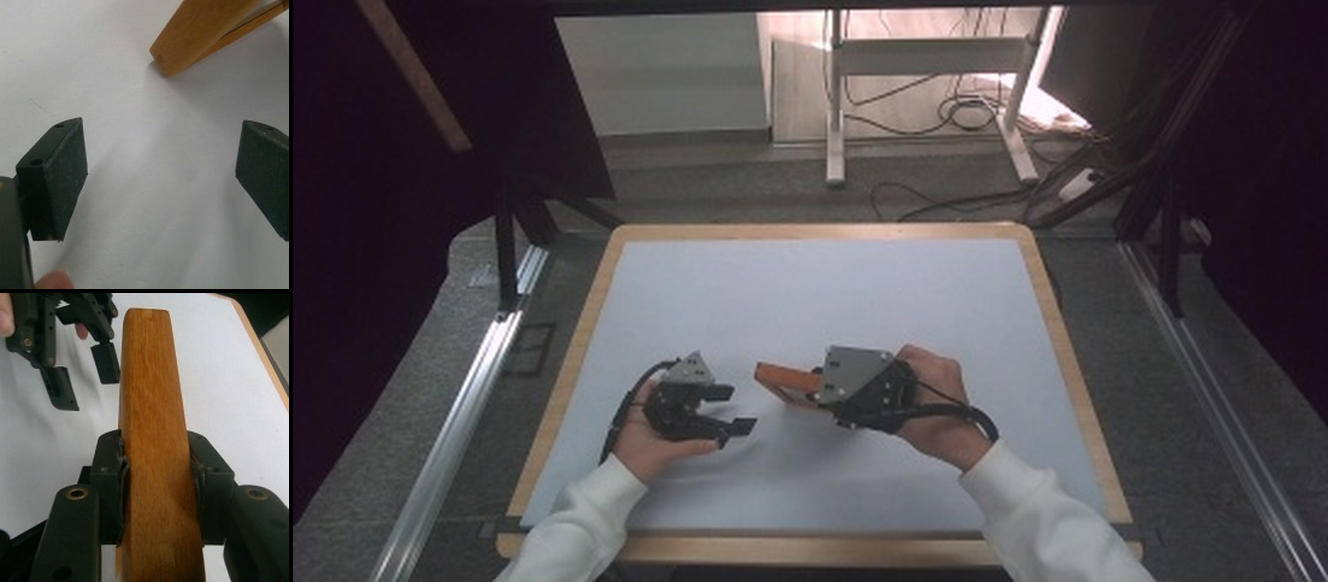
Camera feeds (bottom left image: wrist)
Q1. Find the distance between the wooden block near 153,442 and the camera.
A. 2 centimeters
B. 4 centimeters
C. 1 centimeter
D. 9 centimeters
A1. D.

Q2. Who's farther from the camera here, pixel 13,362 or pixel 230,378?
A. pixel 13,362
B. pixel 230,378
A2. B.

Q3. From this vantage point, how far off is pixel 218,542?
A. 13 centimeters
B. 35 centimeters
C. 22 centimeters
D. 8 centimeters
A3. D.

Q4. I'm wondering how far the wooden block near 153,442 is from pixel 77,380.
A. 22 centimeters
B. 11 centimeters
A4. A.

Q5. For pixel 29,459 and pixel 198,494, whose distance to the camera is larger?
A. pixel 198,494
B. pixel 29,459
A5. B.

